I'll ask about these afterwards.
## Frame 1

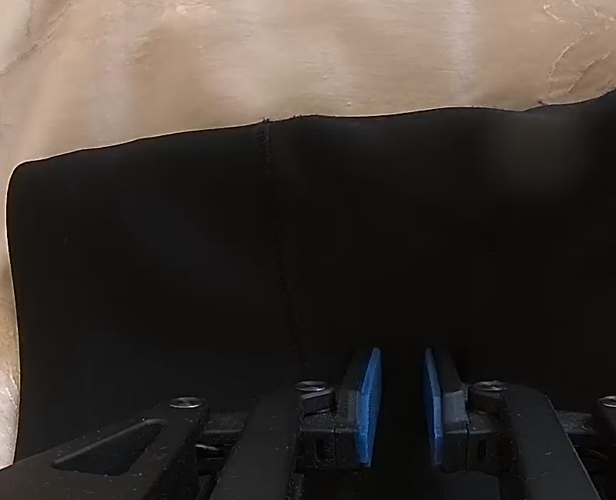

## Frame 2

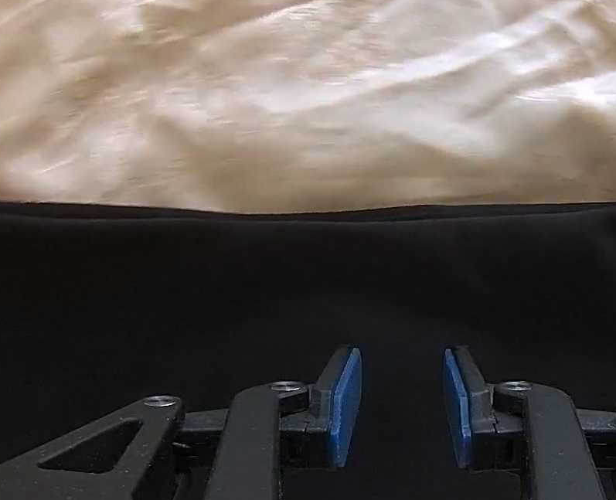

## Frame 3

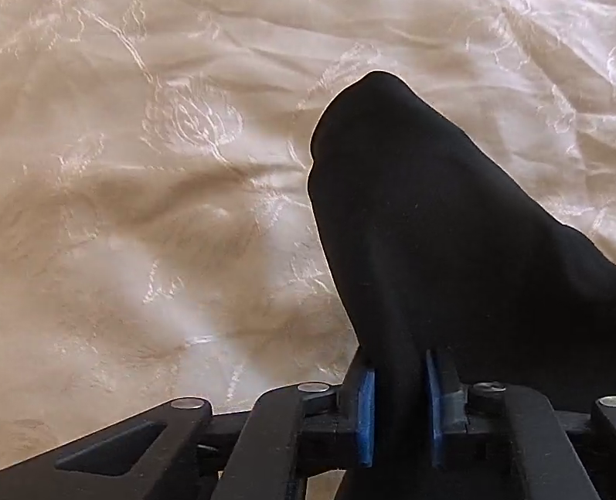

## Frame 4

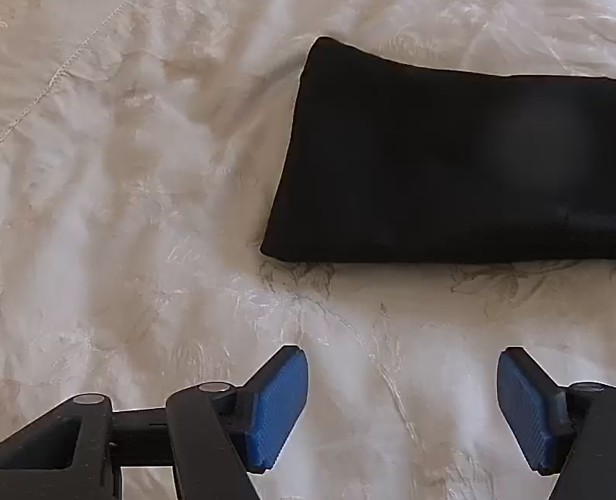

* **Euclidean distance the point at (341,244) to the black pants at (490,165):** 12.1 centimetres
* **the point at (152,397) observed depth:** 34.8 centimetres
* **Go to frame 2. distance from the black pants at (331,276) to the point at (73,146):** 12.6 centimetres
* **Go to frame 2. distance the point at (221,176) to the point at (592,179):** 15.7 centimetres
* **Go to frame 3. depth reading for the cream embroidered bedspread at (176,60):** 31.3 centimetres
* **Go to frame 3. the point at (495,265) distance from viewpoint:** 17.1 centimetres
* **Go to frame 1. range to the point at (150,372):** 14.3 centimetres
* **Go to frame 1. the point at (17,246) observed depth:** 15.8 centimetres
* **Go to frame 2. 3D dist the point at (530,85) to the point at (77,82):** 20.7 centimetres
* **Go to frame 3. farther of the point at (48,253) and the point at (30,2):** The point at (30,2)
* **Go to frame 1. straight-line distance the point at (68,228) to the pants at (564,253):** 13.0 centimetres
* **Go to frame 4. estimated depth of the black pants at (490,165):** 39.2 centimetres
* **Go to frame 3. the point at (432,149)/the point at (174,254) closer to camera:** The point at (432,149)
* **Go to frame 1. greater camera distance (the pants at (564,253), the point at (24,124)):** The point at (24,124)
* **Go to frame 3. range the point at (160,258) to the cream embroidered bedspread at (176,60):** 12.1 centimetres
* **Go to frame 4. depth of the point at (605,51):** 44.0 centimetres
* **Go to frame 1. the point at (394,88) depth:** 16.2 centimetres
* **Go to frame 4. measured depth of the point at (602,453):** 7.3 centimetres
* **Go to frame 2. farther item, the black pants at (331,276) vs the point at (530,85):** The point at (530,85)
